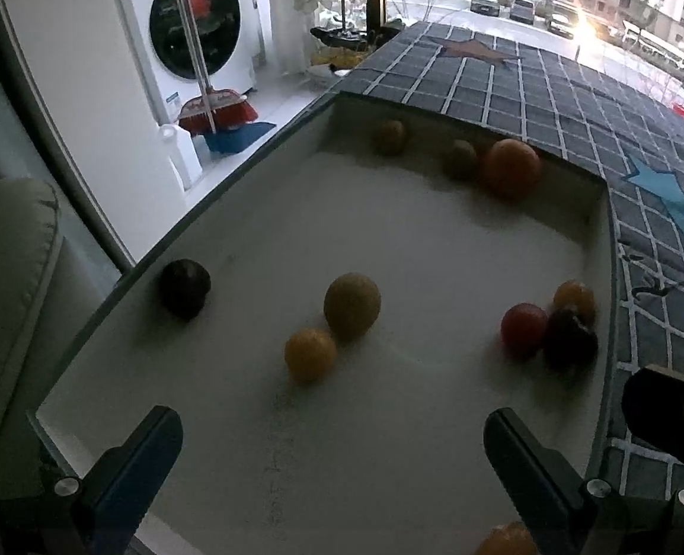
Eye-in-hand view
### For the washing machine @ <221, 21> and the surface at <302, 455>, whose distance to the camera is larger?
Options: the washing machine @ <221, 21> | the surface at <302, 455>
the washing machine @ <221, 21>

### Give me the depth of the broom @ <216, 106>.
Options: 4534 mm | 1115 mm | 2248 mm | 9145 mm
1115 mm

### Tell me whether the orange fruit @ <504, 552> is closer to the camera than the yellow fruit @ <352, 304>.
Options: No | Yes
Yes

